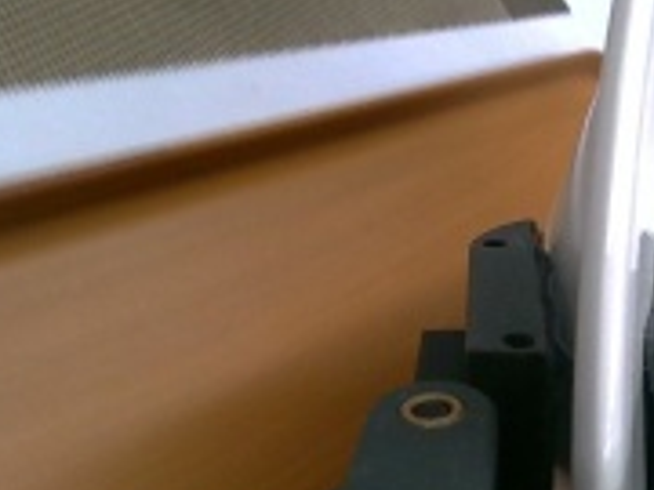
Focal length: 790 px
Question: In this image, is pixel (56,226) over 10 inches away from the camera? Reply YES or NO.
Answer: NO

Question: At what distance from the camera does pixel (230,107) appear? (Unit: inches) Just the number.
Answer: 8.2

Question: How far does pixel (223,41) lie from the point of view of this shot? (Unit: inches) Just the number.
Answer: 8.6

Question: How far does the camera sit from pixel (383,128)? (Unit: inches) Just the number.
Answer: 9.1

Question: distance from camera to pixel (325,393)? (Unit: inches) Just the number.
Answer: 7.1

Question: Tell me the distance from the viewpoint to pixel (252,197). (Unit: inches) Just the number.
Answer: 7.6

